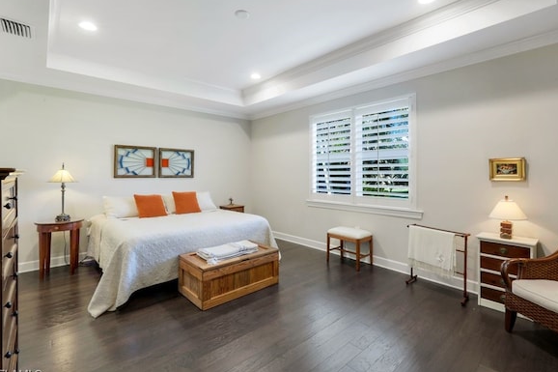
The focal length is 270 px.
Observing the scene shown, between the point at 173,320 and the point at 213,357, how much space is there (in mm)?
690

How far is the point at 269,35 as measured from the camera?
2.99 m

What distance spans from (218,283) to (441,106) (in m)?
3.21

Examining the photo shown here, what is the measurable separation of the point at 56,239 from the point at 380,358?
434cm

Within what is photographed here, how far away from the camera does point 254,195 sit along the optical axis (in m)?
6.01

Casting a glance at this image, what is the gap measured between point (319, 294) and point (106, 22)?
11.7 feet

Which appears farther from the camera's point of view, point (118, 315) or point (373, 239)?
point (373, 239)

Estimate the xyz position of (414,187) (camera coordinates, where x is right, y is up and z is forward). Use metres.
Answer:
(1.74, -0.02, 3.44)

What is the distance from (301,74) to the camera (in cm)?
394

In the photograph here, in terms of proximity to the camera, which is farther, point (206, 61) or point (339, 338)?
point (206, 61)

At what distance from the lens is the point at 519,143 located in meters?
2.67

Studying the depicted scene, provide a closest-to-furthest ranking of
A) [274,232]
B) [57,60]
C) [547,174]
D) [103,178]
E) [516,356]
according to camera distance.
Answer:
[516,356] → [547,174] → [57,60] → [103,178] → [274,232]

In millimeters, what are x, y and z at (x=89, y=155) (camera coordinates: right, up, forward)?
(-2827, 465, 4127)

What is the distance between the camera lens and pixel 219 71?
13.3ft

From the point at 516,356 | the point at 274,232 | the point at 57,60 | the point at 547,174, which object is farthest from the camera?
the point at 274,232

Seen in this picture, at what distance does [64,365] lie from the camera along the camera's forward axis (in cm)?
191

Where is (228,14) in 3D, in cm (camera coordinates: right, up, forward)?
(-49, 166, 261)

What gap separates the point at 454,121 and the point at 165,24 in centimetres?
334

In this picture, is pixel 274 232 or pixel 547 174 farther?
pixel 274 232

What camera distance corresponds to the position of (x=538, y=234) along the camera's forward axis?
257 centimetres

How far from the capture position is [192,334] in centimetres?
227

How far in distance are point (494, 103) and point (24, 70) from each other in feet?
18.0

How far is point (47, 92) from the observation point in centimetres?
380
